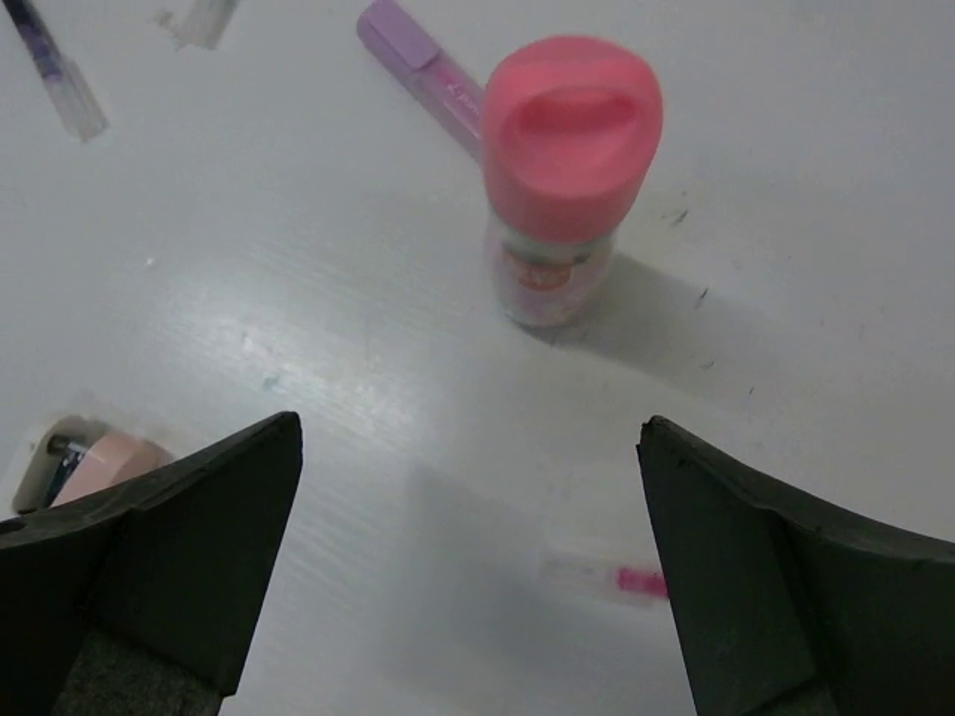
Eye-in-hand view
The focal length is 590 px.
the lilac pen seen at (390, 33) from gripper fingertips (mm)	202
